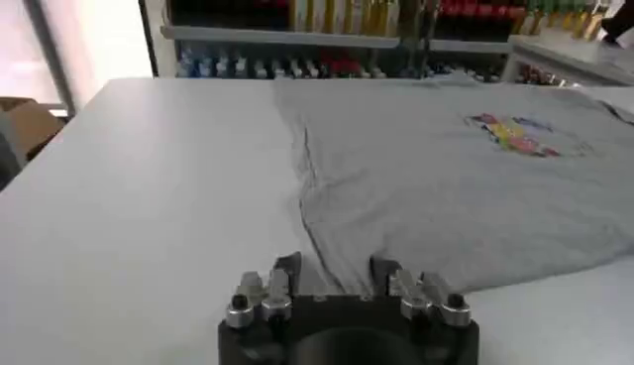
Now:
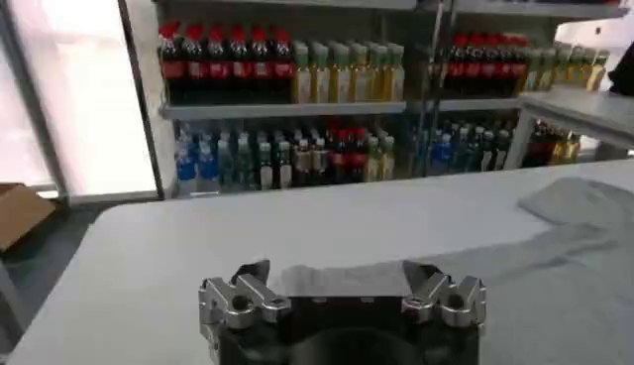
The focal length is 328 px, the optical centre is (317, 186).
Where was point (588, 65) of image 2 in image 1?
[589, 13]
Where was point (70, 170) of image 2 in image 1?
[78, 90]
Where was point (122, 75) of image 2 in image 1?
out of view
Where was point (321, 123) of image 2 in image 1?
[316, 55]
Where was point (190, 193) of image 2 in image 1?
hidden
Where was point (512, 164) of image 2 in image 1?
hidden
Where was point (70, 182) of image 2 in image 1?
[78, 102]
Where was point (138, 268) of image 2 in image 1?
[138, 109]
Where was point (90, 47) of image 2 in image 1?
out of view
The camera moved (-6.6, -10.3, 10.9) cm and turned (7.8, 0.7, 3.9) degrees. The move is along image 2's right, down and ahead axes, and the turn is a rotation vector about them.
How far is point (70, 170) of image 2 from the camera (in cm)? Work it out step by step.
Match in image 1: (78, 90)
Lens distortion: small
With the camera's turn undone = (78, 90) rotated by (-7.8, -0.7, -3.9) degrees = (74, 152)
Shift in y = 152 − 170 = -18 px
Pixels from centre = 152 − 186 = -34 px
Depth = (focal length × move down − pixels from centre × move ahead) / shift = (328 × (-10.3) − (-34) × 10.9) / (-18) = (-3378.4 − (-370.6)) / (-18) = -3007.8 / (-18) = 167.1 cm
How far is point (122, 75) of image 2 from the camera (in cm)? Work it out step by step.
Match in image 1: out of view, so can't triangulate
Depth by eye ≈ 152.9 cm
